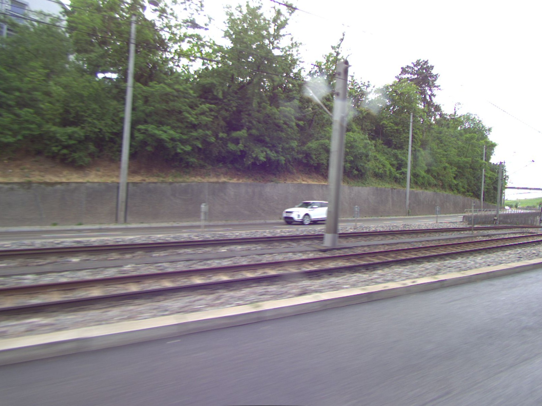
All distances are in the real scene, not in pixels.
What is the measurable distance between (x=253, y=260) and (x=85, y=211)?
42.8ft

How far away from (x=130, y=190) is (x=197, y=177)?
4.70 m

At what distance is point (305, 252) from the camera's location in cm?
1050

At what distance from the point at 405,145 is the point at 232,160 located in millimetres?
28033

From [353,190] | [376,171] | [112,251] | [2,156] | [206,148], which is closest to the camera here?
[112,251]

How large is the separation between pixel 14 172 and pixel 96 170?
13.0 ft

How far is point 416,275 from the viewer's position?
6.63 meters

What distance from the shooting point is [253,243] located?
10.7 m

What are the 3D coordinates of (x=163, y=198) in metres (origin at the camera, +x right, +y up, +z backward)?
(-6.70, 0.29, -20.67)

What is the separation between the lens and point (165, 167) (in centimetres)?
2288

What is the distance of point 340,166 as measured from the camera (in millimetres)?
12028

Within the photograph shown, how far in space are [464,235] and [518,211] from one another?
32.7 metres

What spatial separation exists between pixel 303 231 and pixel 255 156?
1211 cm

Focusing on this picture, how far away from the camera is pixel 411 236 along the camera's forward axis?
14923 millimetres

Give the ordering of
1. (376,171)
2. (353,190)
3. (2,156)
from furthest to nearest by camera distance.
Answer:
(376,171) → (353,190) → (2,156)

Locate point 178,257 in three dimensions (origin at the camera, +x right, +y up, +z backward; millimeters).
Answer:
(-2372, -1346, -8494)

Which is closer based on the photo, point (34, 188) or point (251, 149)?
point (34, 188)

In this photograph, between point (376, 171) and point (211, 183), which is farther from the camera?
point (376, 171)

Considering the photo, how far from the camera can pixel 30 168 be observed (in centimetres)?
1808

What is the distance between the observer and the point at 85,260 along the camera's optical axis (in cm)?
773

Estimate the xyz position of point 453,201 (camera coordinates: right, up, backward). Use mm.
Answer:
(26663, 278, -49302)

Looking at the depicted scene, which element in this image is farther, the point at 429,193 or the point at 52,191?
the point at 429,193

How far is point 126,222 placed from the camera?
62.1 ft
